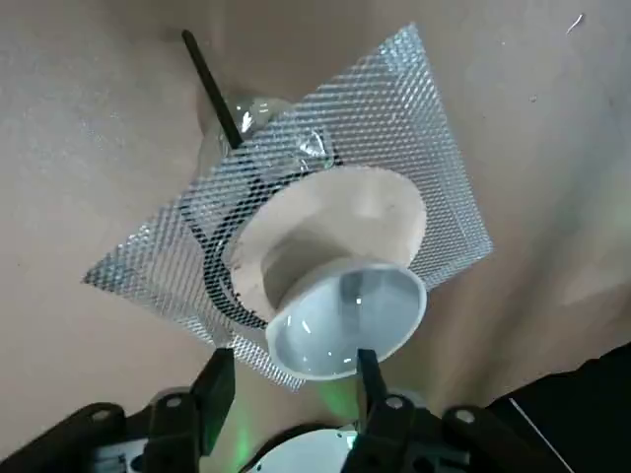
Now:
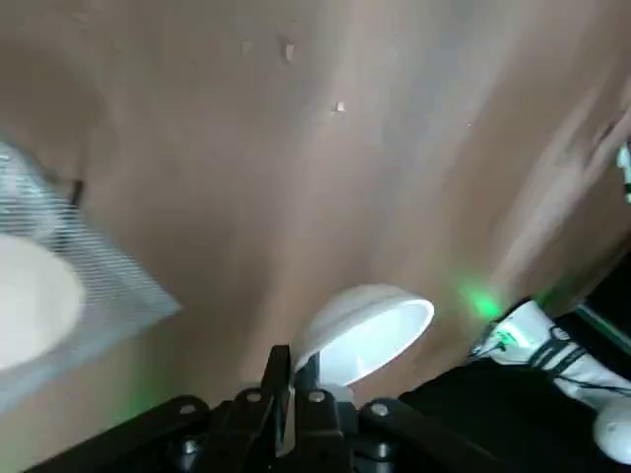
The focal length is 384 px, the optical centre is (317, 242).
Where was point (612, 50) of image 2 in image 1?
out of view
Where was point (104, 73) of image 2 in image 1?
[361, 24]
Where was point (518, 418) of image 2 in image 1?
out of view
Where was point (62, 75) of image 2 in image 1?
[328, 33]
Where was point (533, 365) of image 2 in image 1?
out of view
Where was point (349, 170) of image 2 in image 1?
[577, 99]
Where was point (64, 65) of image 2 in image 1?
[331, 22]
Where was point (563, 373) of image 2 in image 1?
out of view
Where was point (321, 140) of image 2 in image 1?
[554, 66]
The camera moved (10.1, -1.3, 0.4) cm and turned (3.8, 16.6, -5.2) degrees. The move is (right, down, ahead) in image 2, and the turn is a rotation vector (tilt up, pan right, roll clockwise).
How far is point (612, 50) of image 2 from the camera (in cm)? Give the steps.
Match in image 1: out of view, so can't triangulate
Depth ≈ 50.5 cm
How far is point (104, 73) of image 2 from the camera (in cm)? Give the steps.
Match in image 1: (361, 24)
Lens distortion: small
Without the rotation = (361, 24) rotated by (-3.8, -16.6, 5.2) degrees = (267, 56)
Shift in x = 267 - 104 = 163 px
Pixels from centre = 267 - 317 = -50 px
Depth = (focal length · move right - pixels from centre · move ahead) / shift = (384 · 10.1 - (-50) · 0.4) / 163 = (3878.4 - (-20)) / 163 = 3898.4 / 163 = 23.9 cm
